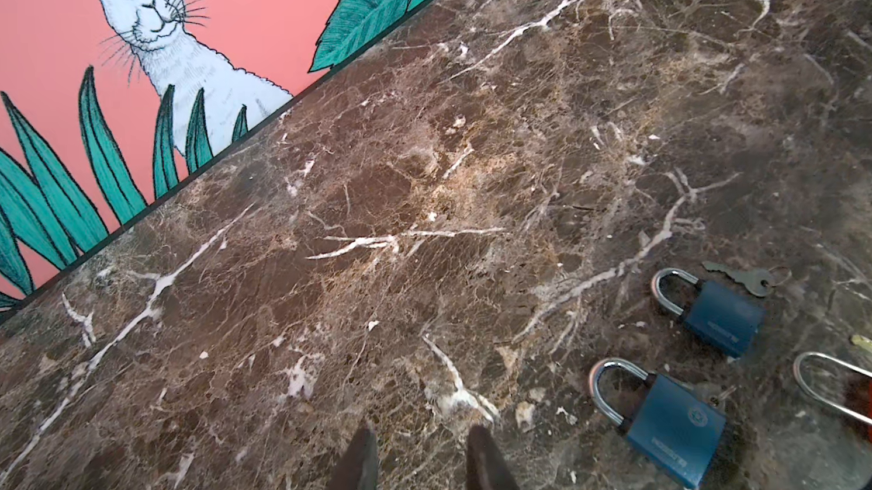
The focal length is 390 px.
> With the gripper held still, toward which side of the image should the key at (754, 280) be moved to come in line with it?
Left.
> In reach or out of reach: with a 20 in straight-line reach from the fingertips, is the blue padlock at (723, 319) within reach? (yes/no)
Yes.
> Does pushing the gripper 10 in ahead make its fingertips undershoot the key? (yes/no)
No.
